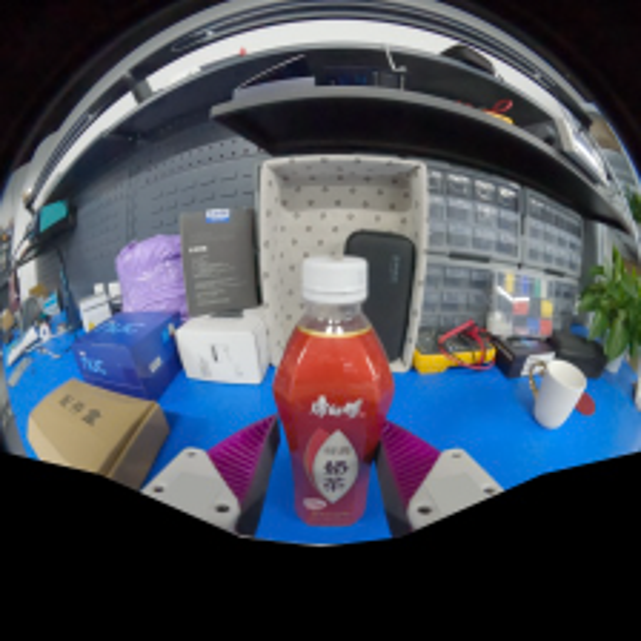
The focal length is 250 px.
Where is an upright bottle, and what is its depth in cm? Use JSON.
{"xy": [333, 402], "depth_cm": 11.0}
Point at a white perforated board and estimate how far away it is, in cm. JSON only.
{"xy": [344, 207], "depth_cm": 40.8}
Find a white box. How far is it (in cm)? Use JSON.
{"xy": [218, 347], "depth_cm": 37.9}
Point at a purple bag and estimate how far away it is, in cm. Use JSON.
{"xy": [150, 273], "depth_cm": 42.5}
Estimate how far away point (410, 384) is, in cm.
38.6
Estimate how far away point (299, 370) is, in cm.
11.2
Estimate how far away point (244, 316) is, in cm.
43.5
